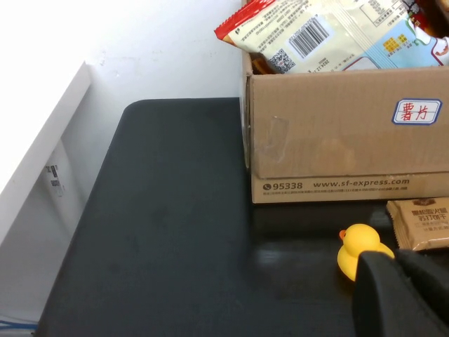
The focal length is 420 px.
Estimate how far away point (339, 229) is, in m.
0.408
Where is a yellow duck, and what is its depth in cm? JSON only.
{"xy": [360, 238], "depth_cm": 35.2}
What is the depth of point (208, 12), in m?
0.590
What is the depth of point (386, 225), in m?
0.409
